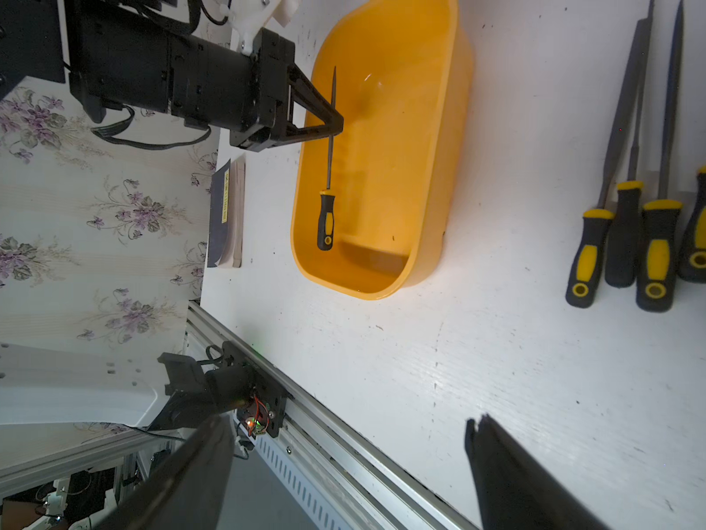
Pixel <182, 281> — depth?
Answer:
Its depth is about 66.3cm.
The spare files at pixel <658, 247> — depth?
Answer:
Its depth is about 17.9cm.
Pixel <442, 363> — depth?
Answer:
Its depth is about 27.3cm.
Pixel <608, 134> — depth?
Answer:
Its depth is about 20.5cm.
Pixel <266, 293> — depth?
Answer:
Its depth is about 46.6cm.
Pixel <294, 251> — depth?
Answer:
Its depth is about 32.0cm.
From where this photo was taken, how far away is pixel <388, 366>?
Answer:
About 31.1cm.
